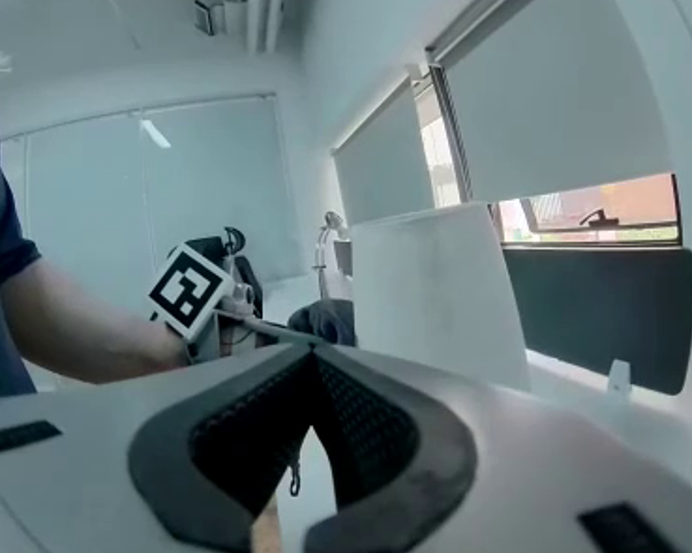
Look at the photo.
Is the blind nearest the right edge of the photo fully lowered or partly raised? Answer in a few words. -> Partly raised.
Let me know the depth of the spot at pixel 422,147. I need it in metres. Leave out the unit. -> 1.144
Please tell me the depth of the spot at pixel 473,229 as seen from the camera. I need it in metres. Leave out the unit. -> 0.187
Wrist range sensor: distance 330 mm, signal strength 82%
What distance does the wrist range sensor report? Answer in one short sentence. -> The wrist range sensor reports 330 mm.
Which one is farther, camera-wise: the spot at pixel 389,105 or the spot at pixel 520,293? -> spot at pixel 389,105
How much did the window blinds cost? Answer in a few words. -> Can't tell from the photo.
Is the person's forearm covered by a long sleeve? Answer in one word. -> No
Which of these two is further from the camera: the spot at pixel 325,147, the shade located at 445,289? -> spot at pixel 325,147
